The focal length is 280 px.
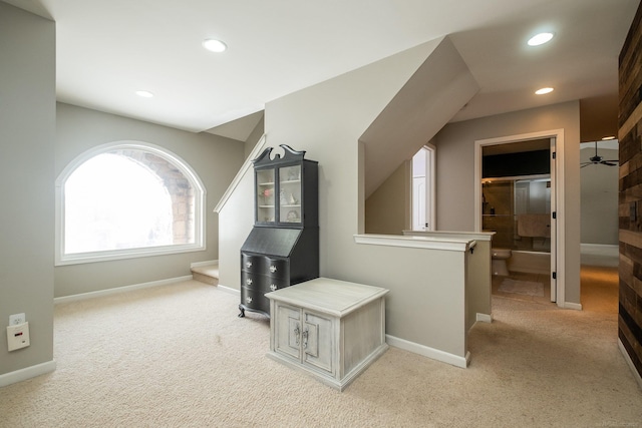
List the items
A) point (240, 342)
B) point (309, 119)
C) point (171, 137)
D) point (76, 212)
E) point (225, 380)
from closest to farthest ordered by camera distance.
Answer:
point (225, 380) → point (240, 342) → point (309, 119) → point (76, 212) → point (171, 137)

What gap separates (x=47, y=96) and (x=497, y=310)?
4.62m

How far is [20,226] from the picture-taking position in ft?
6.33

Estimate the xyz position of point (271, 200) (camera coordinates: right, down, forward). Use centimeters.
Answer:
(-57, -15, 320)

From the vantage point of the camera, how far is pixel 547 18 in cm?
202

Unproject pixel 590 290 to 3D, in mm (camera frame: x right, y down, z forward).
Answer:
(3891, 1101, 4059)

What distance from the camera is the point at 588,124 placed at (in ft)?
14.3

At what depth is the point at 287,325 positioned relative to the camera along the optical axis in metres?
2.17

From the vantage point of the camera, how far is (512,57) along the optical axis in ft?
8.30

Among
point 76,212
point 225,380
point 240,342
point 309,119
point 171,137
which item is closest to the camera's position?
point 225,380

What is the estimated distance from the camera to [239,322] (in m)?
2.93

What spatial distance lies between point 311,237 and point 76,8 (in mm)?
2458

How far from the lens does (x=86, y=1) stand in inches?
73.5

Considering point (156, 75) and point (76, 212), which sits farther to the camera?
point (76, 212)

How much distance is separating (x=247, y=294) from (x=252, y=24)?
2468 millimetres

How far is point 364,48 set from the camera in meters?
2.39

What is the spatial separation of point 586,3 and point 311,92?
7.33ft

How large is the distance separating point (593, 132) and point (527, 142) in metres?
1.58

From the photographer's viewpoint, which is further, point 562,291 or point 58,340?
point 562,291

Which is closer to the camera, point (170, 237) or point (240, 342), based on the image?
point (240, 342)

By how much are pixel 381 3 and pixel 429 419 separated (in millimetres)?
2567

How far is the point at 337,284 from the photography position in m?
2.54

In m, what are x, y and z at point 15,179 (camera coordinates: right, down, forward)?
(-2.07, -0.23, 1.91)
